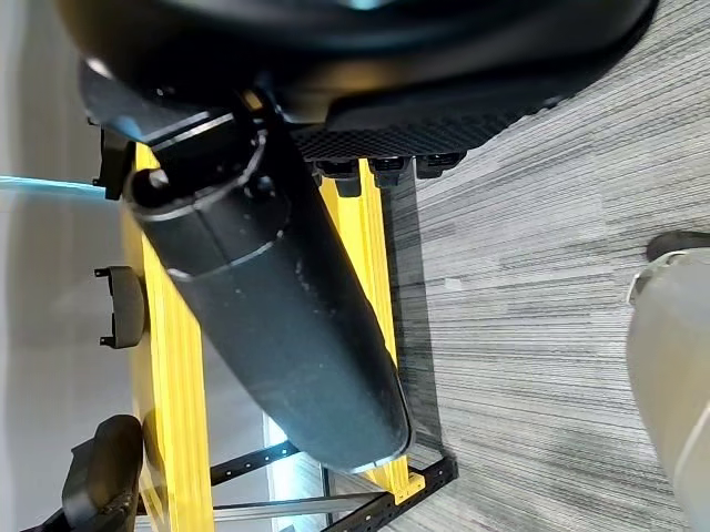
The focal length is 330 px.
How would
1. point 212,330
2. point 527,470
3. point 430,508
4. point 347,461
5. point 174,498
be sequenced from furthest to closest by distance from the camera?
1. point 430,508
2. point 527,470
3. point 174,498
4. point 347,461
5. point 212,330

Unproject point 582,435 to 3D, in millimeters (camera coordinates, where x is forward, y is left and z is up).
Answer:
(595, -411, -283)

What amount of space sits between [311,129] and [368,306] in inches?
1.69

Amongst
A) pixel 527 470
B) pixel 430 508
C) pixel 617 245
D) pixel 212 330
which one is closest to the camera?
pixel 212 330

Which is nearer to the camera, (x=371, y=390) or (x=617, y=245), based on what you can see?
(x=371, y=390)

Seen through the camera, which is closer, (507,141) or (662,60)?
(662,60)

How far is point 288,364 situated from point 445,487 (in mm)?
920

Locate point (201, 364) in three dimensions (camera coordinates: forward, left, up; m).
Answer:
(0.505, 0.228, -0.132)

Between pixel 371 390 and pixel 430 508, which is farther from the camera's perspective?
pixel 430 508

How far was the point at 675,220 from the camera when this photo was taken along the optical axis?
0.492 meters

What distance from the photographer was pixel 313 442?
89mm

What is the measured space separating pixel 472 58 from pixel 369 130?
2.7 centimetres

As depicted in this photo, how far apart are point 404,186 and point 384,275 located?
12.10 inches

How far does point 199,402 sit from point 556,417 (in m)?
0.629

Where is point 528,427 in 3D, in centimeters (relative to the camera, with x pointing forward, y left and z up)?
(66.6, -35.1, -30.1)

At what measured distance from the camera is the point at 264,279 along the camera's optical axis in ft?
0.200

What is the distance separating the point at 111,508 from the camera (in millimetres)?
441

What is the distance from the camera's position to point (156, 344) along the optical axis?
47.7cm

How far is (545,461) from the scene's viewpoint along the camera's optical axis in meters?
0.642

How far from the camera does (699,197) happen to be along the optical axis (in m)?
0.471

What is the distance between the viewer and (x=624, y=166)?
0.540m

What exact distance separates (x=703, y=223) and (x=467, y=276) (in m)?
0.388

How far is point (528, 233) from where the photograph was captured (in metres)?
0.660
